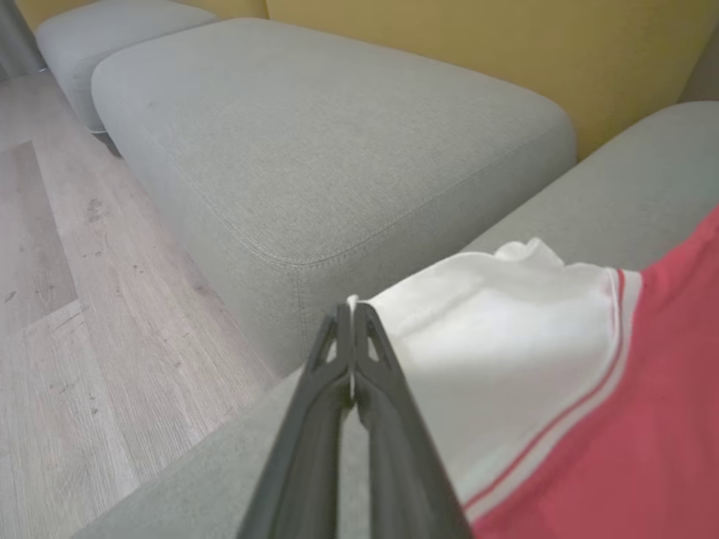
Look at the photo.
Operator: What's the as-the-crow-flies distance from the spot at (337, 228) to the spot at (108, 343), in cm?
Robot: Roughly 63 centimetres
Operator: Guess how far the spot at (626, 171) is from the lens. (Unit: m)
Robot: Roughly 0.39 metres
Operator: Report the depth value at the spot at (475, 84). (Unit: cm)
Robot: Roughly 61 centimetres
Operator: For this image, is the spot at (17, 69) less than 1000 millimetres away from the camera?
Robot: Nope
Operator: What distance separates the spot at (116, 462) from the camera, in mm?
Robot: Roughly 560 millimetres
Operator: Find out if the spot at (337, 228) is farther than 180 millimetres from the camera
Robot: Yep
